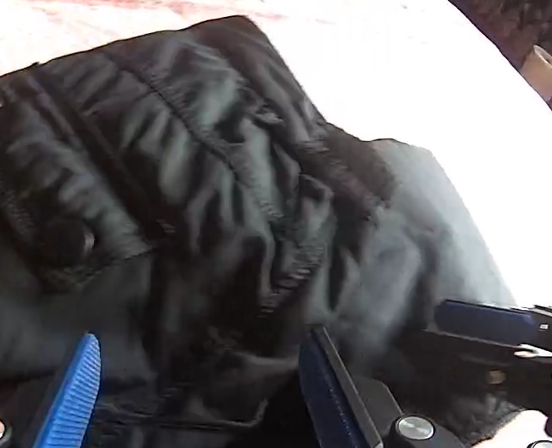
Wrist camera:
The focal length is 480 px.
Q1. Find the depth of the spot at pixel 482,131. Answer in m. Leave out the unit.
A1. 0.556

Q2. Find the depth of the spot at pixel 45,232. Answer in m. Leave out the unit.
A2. 0.161

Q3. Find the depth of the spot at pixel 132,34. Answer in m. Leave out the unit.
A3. 0.393

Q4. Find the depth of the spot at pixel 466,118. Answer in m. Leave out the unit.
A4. 0.555

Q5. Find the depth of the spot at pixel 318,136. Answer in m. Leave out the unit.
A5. 0.226

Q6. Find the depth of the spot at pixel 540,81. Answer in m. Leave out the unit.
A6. 1.861

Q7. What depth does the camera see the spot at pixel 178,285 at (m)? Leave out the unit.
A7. 0.175

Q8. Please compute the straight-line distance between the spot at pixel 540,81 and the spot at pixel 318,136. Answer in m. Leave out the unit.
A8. 2.122

